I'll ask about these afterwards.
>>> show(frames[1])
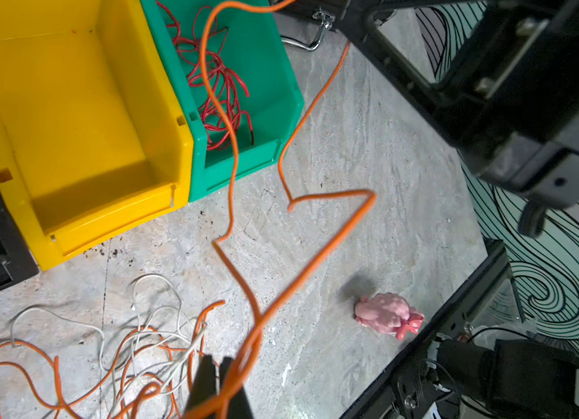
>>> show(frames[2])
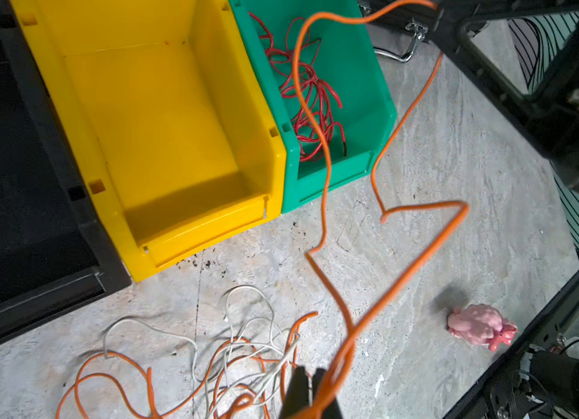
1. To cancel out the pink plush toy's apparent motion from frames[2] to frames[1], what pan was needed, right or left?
Left
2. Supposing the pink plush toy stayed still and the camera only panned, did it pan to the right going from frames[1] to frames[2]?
No
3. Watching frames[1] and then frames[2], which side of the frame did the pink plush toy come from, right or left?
Left
